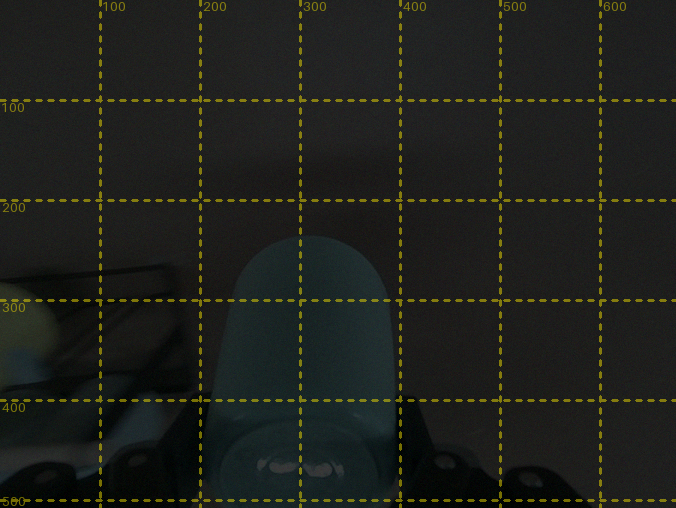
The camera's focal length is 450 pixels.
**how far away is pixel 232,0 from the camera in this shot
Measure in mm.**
351

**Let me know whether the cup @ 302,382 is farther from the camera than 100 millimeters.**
Yes.

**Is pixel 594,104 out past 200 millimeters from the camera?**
Yes.

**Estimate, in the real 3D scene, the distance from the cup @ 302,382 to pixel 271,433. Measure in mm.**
15

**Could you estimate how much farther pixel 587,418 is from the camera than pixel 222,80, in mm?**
99

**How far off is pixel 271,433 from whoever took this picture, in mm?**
119

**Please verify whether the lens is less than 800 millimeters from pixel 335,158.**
Yes.

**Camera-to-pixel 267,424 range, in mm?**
119

